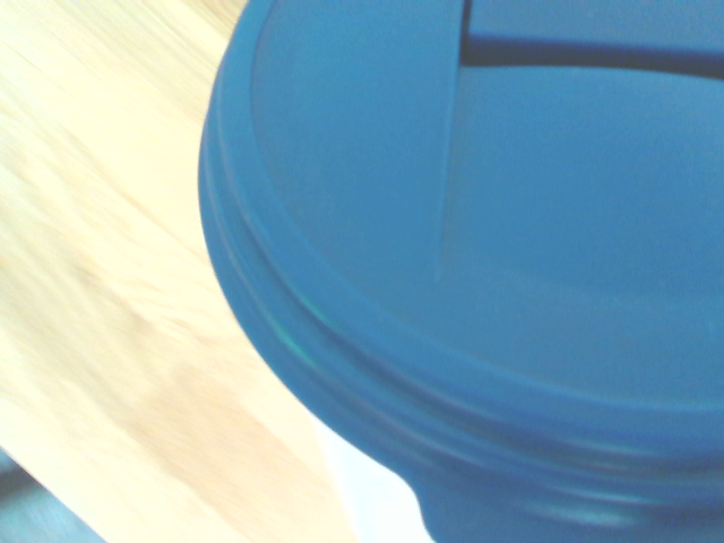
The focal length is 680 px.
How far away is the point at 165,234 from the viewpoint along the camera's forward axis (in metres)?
0.40

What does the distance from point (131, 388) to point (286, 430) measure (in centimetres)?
9.1

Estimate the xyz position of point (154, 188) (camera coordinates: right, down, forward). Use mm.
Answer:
(-121, -45, 398)

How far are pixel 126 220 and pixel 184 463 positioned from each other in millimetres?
143

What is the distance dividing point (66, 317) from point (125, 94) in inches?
5.22

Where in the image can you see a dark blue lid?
(509, 260)

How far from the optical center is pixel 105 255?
395mm

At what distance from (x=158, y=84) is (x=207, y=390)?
0.18m

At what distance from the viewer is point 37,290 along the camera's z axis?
1.281 ft

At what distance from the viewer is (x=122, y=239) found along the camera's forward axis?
0.40 meters

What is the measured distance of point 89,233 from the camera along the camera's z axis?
395 millimetres

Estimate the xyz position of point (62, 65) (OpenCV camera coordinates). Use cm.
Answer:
(-17.4, -11.6, 40.0)

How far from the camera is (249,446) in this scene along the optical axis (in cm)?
39.4

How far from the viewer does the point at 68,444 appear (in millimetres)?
386

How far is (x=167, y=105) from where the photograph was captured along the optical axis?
403mm
